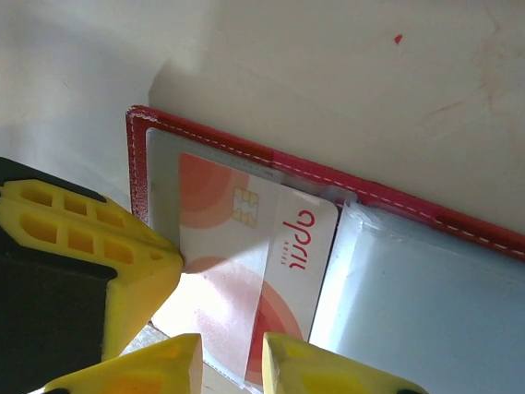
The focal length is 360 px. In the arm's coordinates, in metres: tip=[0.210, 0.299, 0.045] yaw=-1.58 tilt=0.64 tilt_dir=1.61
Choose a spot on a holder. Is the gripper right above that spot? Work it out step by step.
Holder: at (414, 208)
Spot straight below the gripper: (282, 299)
Gap right in the picture: about 0.029 m
Gap up in the picture: about 0.039 m
Picture right, in the arm's axes = (cos(yaw), sin(yaw)) = (cos(-1.58), sin(-1.58)) = (-0.009, -1.000)
Picture up, in the arm's axes = (-sin(yaw), cos(yaw)) = (1.000, -0.009)
Move = gap right * picture right + gap up * picture up = 0.029 * (-0.009, -1.000) + 0.039 * (1.000, -0.009) = (0.039, -0.029) m
Goal = tip + move = (0.210, 0.299) + (0.039, -0.029) = (0.249, 0.270) m
Distance to move = sqrt(0.039^2 + (-0.029)^2) = 0.049 m
Lined up (within 0.02 m)? 0.049 >= 0.02, so no
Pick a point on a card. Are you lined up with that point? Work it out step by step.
Card: at (256, 267)
Spot straight below the gripper: (282, 299)
Gap right in the picture: about -0.010 m
Gap up in the picture: about 0.008 m
Picture right, in the arm's axes = (cos(yaw), sin(yaw)) = (cos(-1.58), sin(-1.58)) = (-0.009, -1.000)
Picture up, in the arm's axes = (-sin(yaw), cos(yaw)) = (1.000, -0.009)
Move = gap right * picture right + gap up * picture up = -0.010 * (-0.009, -1.000) + 0.008 * (1.000, -0.009) = (0.008, 0.010) m
Goal = tip + move = (0.210, 0.299) + (0.008, 0.010) = (0.218, 0.309) m
Distance to move = sqrt(0.008^2 + 0.010^2) = 0.013 m
Lined up (within 0.02 m)? 0.013 < 0.02, so yes
